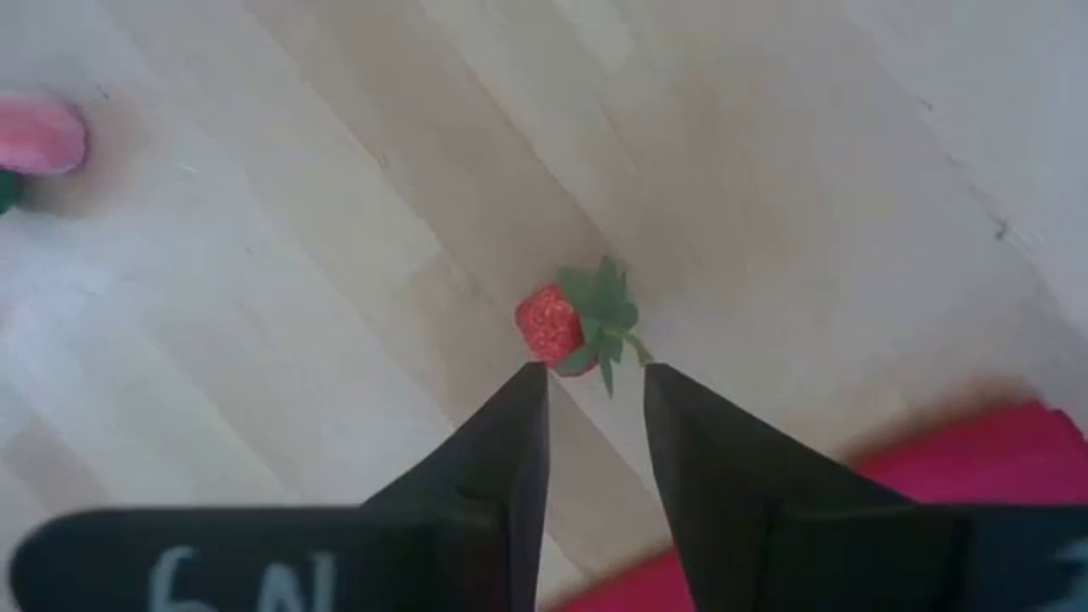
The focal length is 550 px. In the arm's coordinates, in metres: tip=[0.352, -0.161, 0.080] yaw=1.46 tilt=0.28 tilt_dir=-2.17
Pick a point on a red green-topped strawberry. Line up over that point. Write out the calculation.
Red green-topped strawberry: pixel (575, 317)
Spot straight below the gripper: (632, 306)
Gap right in the image ≈ -0.015 m
Gap up in the image ≈ 0.000 m
Image right, in the arm's axes = (cos(yaw), sin(yaw)) = (cos(1.46), sin(1.46)) = (0.111, 0.994)
Image up, in the arm's axes = (-sin(yaw), cos(yaw)) = (-0.994, 0.111)
Move = gap right × image right + gap up × image up = -0.015 × (0.111, 0.994) + 0.000 × (-0.994, 0.111) = (-0.002, -0.015) m
Target = tip + move = (0.352, -0.161) + (-0.002, -0.015) = (0.350, -0.176) m
Length of the move = √((-0.002)² + (-0.015)²) = 0.015 m
Lined up to begin with (within 0.02 m)? 0.015 < 0.02, so yes
